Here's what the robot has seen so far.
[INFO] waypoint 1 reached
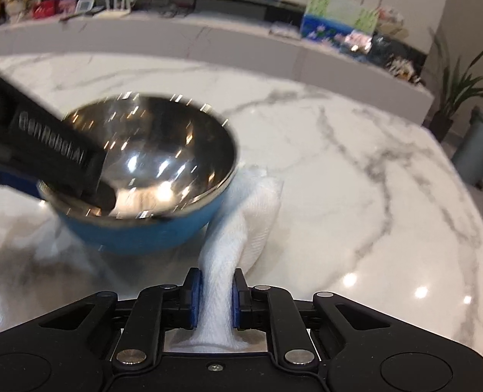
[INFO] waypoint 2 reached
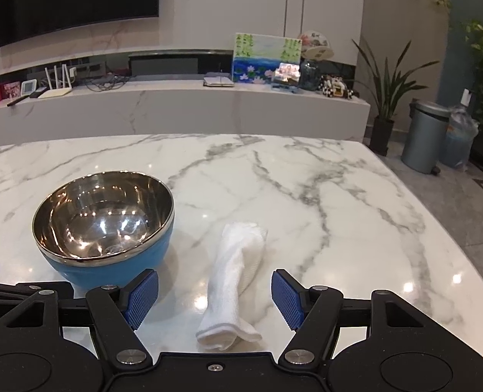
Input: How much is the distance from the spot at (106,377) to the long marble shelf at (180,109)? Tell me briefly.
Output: Looks like 146.1 centimetres.
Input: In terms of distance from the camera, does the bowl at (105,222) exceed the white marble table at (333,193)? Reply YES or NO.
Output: NO
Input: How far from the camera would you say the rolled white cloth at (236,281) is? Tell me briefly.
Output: The rolled white cloth at (236,281) sits about 22.2 centimetres away.
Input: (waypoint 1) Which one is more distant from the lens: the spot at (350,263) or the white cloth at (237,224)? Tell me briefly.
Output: It's the spot at (350,263).
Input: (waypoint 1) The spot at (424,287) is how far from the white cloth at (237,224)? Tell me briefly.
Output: ~19.5 centimetres
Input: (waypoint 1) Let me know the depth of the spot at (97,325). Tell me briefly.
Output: Depth: 6.4 centimetres.
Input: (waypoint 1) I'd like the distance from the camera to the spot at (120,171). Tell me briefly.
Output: Approximately 18.7 centimetres.
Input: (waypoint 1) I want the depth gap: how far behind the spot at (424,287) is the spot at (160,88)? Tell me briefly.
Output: 16.3 centimetres more distance.
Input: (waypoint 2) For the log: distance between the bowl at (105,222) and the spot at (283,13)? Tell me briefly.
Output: roughly 160.2 centimetres
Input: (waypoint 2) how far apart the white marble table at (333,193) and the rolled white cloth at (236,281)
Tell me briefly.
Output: Straight line: 24.7 centimetres.
